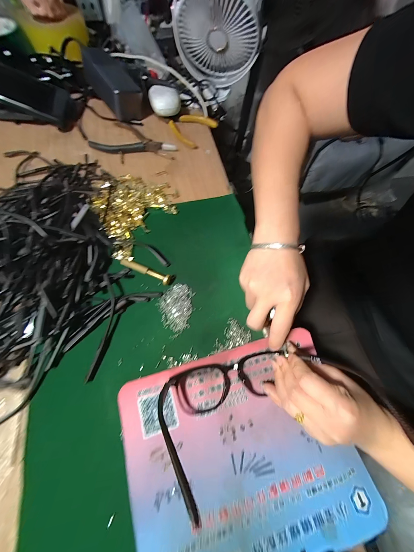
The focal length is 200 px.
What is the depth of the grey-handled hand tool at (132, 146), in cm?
36.8
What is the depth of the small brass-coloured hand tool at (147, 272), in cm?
27.8
